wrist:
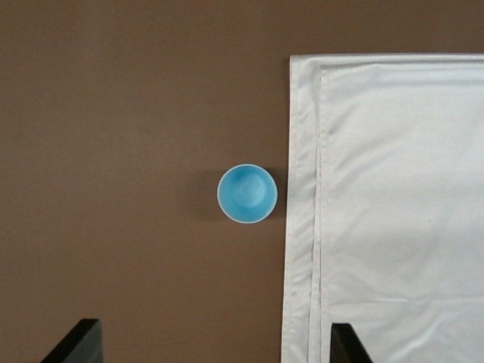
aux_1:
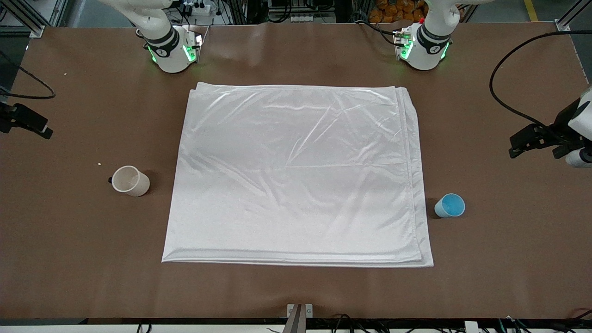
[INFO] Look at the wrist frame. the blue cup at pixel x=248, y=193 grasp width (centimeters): 8.3
